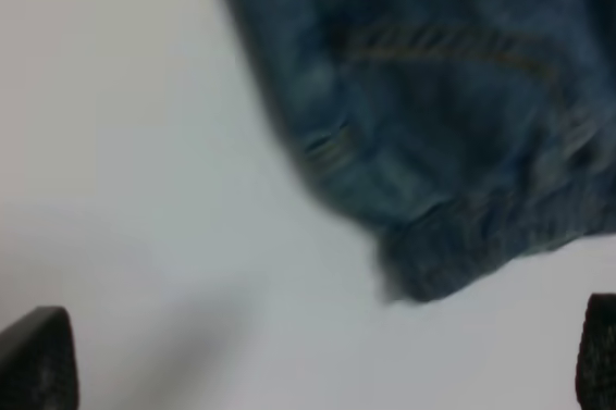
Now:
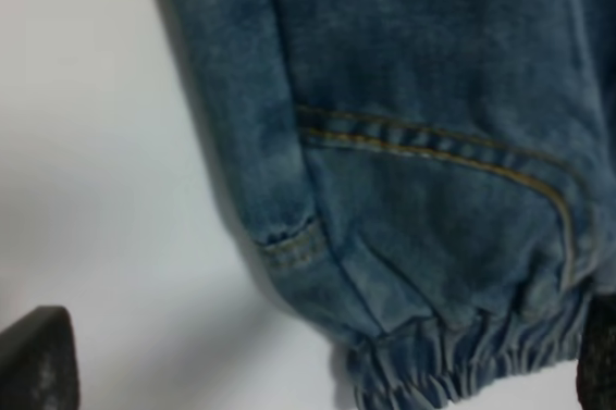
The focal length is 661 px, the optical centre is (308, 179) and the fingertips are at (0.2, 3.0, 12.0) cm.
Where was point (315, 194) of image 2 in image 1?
[346, 101]
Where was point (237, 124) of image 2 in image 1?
[279, 48]
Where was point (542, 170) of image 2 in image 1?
[527, 50]
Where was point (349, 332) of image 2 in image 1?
[387, 223]
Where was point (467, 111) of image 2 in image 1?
[460, 6]
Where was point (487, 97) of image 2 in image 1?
out of view
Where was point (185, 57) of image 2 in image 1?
out of view
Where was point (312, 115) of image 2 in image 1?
[337, 35]
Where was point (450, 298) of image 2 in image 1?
[466, 181]
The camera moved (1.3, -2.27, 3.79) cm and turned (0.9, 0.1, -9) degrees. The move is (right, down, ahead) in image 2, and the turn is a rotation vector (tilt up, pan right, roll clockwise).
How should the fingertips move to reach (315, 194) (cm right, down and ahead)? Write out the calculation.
Match in image 1: (346, 101)
Lens distortion: small
With the camera's turn undone = (346, 101) rotated by (-0.9, -0.1, 9) degrees = (356, 118)
Shift in y = 118 - 194 = -76 px
Pixels from centre = 118 - 179 = -61 px
Depth = (focal length * move down - pixels from centre * move ahead) / shift = (661 * (-2.27) - (-61) * 3.79) / (-76) = (-1500.47 - (-231.19)) / (-76) = -1269.28 / (-76) = 16.7 cm
Right of the camera = (x - centre x) * depth / focal length = (315 - 308) * 16.7 / 661 = 0.2 cm
Down from the camera = (y - centre y) * depth / focal length = (194 - 179) * 16.7 / 661 = 0.4 cm
Offset = (right, down, depth) - fingertips = (0.2, 0.4, 16.7) - (0.2, 3.0, 12.0) = (0.0, -2.6, 4.7) cm
Between the fingers? no
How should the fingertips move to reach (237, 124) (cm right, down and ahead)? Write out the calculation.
Match in image 1: (279, 48)
Lens distortion: small
With the camera's turn undone = (279, 48) rotated by (-0.9, -0.1, 9) degrees = (298, 56)
Shift in y = 56 - 124 = -68 px
Pixels from centre = 56 - 179 = -123 px
Depth = (focal length * move down - pixels from centre * move ahead) / shift = (661 * (-2.27) - (-123) * 3.79) / (-68) = (-1500.47 - (-466.17)) / (-68) = -1034.3 / (-68) = 15.2 cm
Right of the camera = (x - centre x) * depth / focal length = (237 - 308) * 15.2 / 661 = -1.6 cm
Down from the camera = (y - centre y) * depth / focal length = (124 - 179) * 15.2 / 661 = -1.3 cm
Offset = (right, down, depth) - fingertips = (-1.6, -1.3, 15.2) - (0.2, 3.0, 12.0) = (-1.8, -4.3, 3.2) cm
Between the fingers? no
